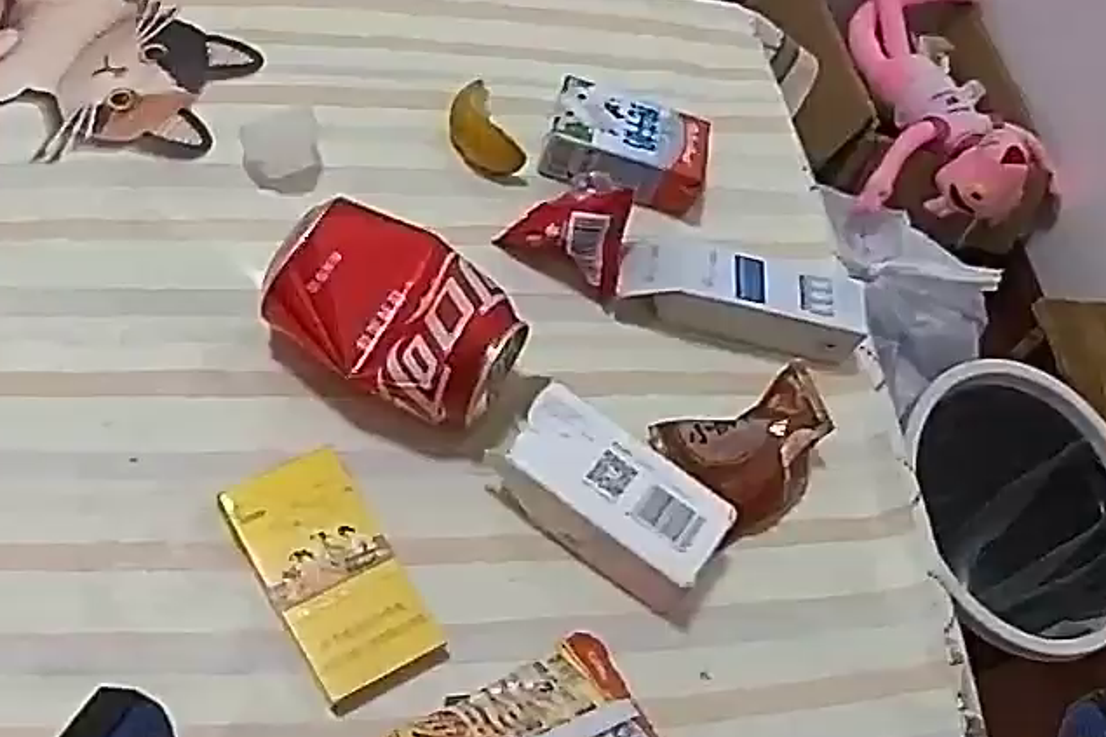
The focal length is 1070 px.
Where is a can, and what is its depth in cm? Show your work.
Pixel: (364, 291)
Edges: (285, 244), (504, 375)
Size in pixels = √((504 − 285)² + (375 − 244)²) = 255 px
True size ≈ 11.1 cm
Distance = focal length × true size / size in pixels = 1070 × 11.1 / 255 = 46.6 cm
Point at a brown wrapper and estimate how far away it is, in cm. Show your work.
Pixel: (753, 455)
Edges: (735, 418), (778, 517)
Size in pixels = √((778 − 735)² + (517 − 418)²) = 108 px
True size ≈ 5.2 cm
Distance = focal length × true size / size in pixels = 1070 × 5.2 / 108 = 51.5 cm
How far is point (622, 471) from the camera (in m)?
0.464
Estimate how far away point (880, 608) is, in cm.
50.6
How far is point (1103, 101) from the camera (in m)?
1.093
